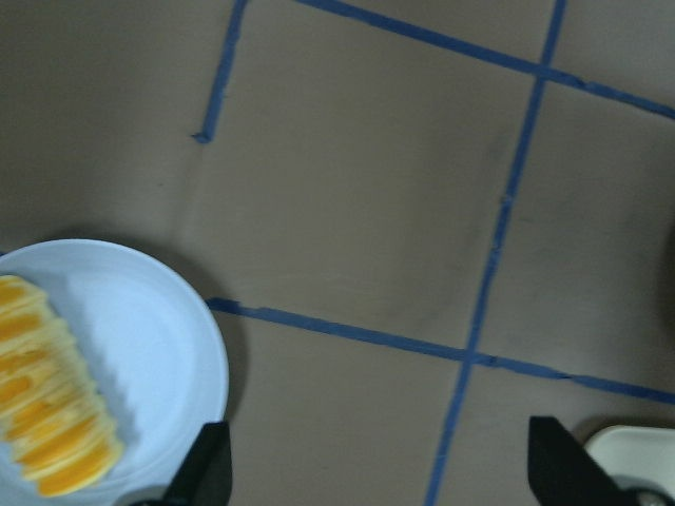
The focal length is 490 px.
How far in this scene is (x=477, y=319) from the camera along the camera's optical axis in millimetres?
402

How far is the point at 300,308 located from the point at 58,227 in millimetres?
186

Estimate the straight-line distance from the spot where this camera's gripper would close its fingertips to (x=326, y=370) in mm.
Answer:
232

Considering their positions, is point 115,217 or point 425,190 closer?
point 115,217

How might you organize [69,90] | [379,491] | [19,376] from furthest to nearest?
[379,491] > [69,90] > [19,376]

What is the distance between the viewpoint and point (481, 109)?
392 mm

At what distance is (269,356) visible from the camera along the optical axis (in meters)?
0.38

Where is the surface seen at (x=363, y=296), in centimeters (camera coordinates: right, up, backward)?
(1.9, -3.5, -38.9)

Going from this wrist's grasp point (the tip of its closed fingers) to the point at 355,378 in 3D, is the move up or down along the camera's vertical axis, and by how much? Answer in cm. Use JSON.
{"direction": "down", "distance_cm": 4.3}

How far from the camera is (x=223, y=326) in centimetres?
37.5

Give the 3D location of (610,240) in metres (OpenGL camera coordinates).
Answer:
(0.229, 0.010, -0.415)

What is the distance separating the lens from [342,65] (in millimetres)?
376

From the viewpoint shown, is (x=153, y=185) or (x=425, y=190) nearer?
(x=153, y=185)

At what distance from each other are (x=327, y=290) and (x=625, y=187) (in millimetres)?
267

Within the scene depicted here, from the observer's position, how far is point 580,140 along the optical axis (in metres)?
0.41

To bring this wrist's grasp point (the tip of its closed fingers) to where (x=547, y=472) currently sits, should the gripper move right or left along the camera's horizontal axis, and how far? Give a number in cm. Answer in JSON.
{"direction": "right", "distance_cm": 4.4}

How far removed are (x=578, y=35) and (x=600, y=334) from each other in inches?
9.86

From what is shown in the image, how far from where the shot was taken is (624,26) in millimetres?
405

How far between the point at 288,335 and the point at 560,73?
30.6cm

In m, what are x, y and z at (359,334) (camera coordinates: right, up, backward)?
(0.015, -0.065, -0.390)

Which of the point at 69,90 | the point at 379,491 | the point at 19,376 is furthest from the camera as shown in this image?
the point at 379,491

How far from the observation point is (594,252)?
414 millimetres

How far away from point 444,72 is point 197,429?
13.07 inches

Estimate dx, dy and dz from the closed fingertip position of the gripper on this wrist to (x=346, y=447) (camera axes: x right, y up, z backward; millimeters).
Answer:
(-6, -98, -233)

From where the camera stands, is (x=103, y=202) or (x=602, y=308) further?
(x=602, y=308)

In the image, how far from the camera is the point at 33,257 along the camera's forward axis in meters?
0.33

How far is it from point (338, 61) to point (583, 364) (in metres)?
0.32
